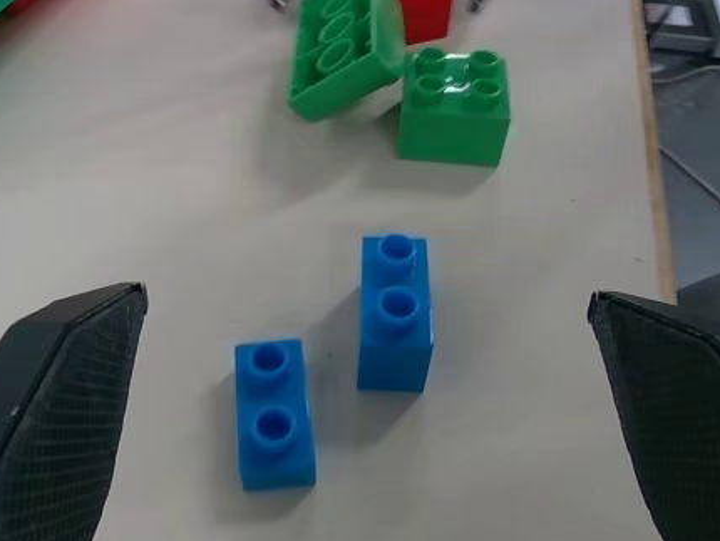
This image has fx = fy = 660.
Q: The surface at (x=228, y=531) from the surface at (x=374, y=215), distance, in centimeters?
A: Estimated: 9.6 centimeters.
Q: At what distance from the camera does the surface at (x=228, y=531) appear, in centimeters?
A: Close to 13.1 centimeters.
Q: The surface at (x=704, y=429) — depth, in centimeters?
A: 7.6 centimeters.
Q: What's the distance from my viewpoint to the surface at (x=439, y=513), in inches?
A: Maybe 5.3 inches.
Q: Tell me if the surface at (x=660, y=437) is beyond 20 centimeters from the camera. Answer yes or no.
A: no
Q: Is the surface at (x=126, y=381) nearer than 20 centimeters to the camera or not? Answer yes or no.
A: yes
